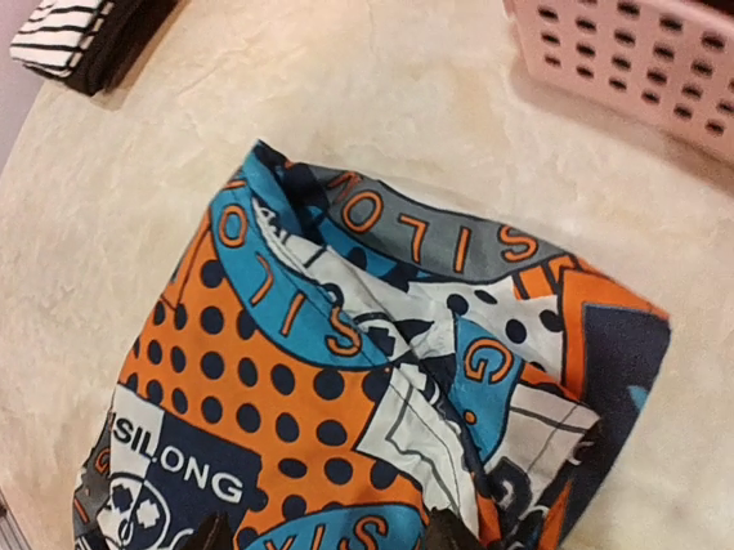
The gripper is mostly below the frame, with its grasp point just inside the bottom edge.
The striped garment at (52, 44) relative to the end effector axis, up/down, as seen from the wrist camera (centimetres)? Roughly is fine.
18 up
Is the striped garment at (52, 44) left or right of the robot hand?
left
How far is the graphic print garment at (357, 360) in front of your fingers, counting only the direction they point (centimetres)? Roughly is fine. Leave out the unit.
8
